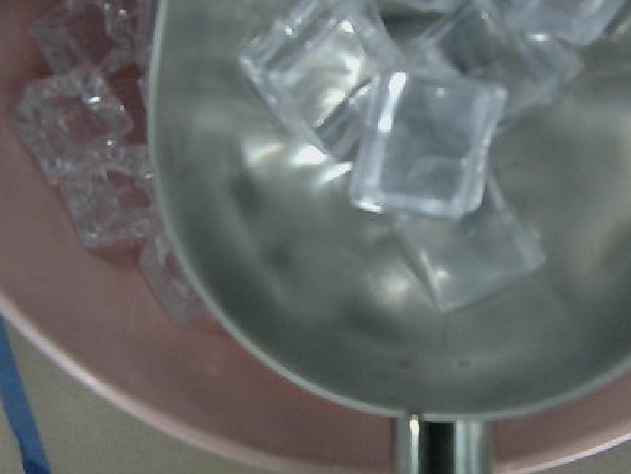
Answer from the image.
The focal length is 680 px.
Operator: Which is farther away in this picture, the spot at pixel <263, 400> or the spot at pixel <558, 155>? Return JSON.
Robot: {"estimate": "spot at pixel <263, 400>"}
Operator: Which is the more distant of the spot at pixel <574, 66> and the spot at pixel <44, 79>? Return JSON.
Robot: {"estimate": "spot at pixel <44, 79>"}
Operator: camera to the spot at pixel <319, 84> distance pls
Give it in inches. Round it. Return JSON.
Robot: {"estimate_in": 5}
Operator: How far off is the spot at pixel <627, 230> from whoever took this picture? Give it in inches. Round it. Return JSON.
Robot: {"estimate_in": 5}
